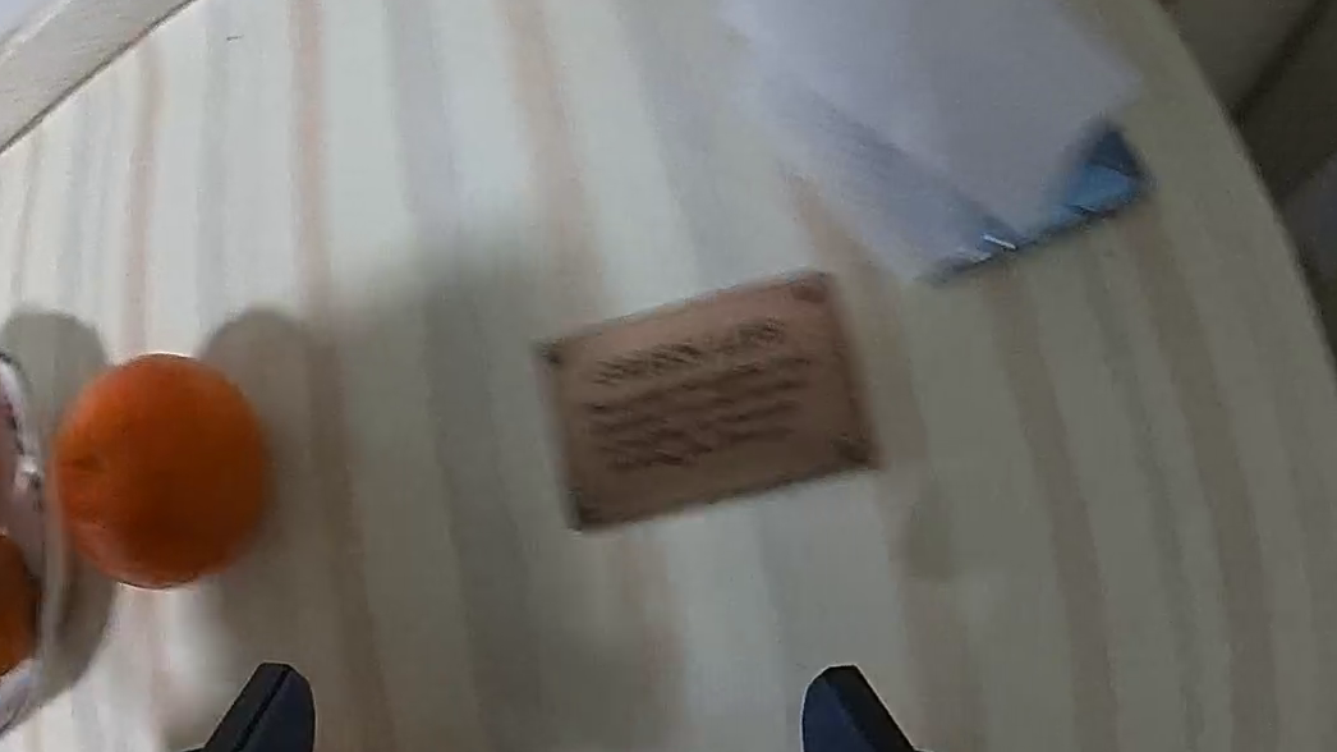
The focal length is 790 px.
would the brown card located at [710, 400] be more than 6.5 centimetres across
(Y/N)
N.

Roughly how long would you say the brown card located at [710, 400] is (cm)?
7.3 centimetres.

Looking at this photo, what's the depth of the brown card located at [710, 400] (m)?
0.181 metres.

